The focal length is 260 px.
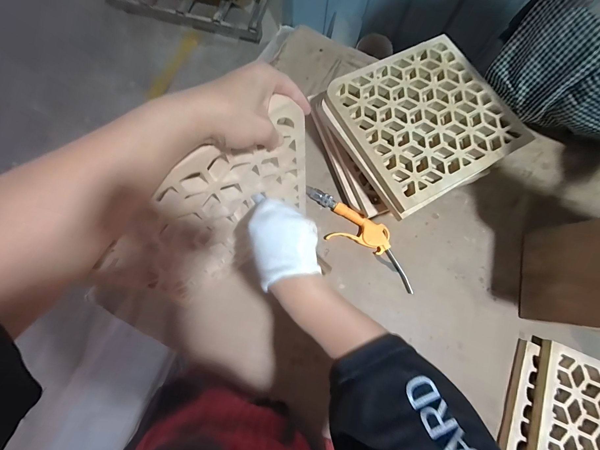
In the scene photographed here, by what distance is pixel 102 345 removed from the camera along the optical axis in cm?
133.5

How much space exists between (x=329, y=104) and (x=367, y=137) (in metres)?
0.098

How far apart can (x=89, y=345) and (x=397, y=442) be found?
1.643 metres

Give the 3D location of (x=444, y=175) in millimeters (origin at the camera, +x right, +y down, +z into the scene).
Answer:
(255, -87, 455)

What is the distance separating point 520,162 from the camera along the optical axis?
0.629 metres

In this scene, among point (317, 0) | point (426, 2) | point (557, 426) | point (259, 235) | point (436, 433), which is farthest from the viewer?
point (317, 0)

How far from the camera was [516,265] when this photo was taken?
1.838ft

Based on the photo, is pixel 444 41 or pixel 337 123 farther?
pixel 444 41

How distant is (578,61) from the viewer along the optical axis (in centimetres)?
49.0

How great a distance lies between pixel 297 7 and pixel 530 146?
1.771 meters

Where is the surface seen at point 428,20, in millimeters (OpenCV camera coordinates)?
(717, -1146, 1448)

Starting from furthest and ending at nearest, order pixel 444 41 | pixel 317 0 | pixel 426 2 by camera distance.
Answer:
pixel 317 0
pixel 426 2
pixel 444 41

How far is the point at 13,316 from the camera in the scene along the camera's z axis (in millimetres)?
158

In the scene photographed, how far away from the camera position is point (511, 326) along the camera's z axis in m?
0.531

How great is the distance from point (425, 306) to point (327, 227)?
0.823 ft

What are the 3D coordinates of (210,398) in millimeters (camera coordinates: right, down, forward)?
(-140, 272, 406)

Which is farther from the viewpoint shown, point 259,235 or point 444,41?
point 444,41

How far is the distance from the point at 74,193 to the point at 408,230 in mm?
543

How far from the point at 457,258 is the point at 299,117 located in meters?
0.465

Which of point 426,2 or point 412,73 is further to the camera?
point 426,2

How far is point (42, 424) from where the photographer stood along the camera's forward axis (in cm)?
120.7

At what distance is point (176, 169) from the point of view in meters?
0.228

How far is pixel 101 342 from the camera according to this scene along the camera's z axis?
1.333 m
